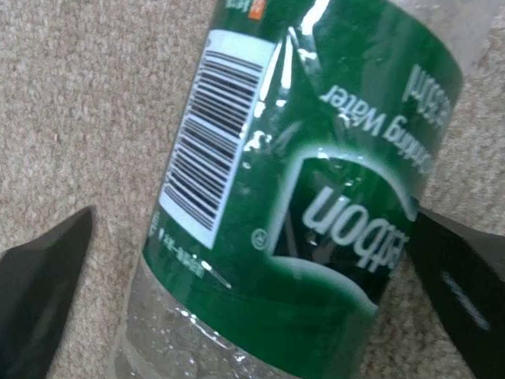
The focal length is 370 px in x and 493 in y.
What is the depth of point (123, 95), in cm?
15.0
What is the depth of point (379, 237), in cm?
7.1
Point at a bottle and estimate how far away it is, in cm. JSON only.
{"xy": [346, 37], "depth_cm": 6.6}
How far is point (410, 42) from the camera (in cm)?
6.6
